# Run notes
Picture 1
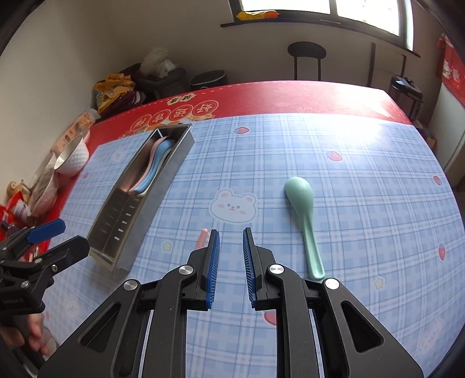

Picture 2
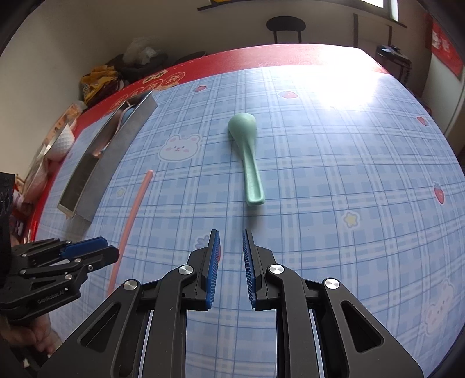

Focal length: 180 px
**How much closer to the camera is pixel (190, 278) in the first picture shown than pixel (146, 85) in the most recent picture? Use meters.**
0.378 metres

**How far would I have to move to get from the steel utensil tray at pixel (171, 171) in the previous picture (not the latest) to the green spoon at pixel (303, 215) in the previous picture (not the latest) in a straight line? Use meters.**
0.218 metres

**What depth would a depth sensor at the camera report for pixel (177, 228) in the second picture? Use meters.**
0.179 metres

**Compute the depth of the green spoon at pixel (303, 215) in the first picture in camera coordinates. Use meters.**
0.206 metres

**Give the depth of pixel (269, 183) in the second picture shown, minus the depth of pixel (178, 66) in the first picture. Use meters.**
-0.833 metres

